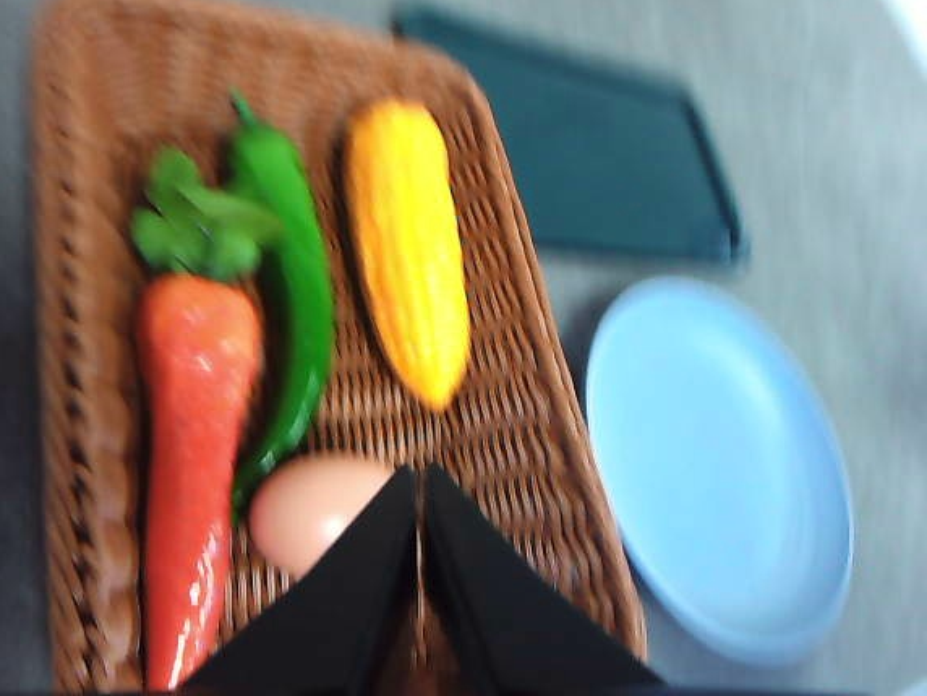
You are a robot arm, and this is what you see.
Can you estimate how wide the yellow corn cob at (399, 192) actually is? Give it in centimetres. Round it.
4 cm
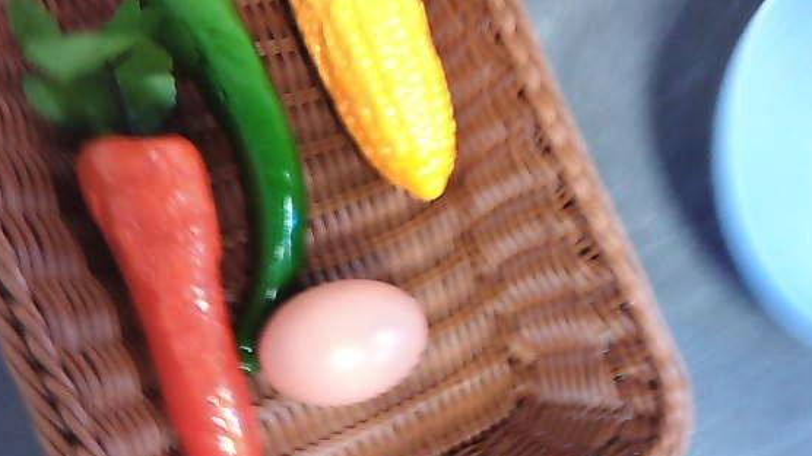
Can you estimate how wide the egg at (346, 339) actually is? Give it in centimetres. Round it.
6 cm
